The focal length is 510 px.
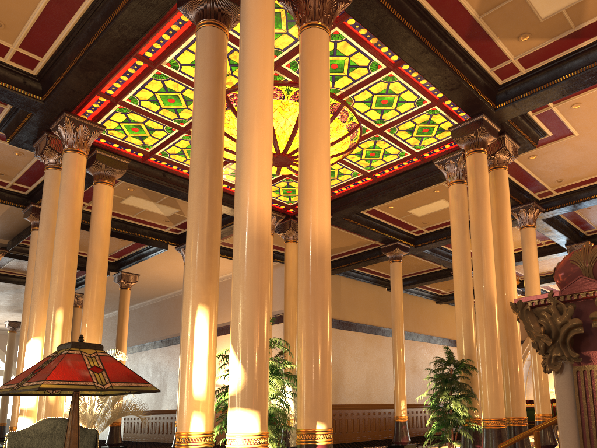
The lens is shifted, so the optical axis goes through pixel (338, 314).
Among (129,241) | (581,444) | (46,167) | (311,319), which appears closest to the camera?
(581,444)

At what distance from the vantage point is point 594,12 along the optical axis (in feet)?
22.1

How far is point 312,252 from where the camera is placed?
520cm

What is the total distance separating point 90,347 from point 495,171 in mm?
8967

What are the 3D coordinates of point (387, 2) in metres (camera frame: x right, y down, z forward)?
(0.55, -3.81, 6.20)

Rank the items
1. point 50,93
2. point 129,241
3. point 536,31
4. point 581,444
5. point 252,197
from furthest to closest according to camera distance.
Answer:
1. point 129,241
2. point 50,93
3. point 536,31
4. point 252,197
5. point 581,444

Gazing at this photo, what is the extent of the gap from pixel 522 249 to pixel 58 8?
1022 cm

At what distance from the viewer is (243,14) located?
5081 mm

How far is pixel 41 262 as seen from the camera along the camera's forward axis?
27.8 ft

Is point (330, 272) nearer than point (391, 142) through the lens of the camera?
Yes

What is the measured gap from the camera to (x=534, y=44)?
7.30 m

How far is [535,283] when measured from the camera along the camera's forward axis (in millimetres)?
11963

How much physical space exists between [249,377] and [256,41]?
328 cm

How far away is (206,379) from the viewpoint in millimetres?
4953

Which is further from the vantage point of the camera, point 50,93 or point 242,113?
point 50,93

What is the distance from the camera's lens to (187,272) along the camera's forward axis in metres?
5.15

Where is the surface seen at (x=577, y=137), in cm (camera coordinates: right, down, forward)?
(460, -343, 986)

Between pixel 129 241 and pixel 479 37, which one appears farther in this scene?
pixel 129 241

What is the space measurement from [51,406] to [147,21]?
215 inches

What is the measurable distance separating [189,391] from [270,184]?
2126 millimetres

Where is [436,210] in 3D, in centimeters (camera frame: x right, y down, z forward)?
(255, -272, 1331)

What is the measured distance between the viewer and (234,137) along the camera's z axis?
8.75m

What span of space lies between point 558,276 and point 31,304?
8.83 meters
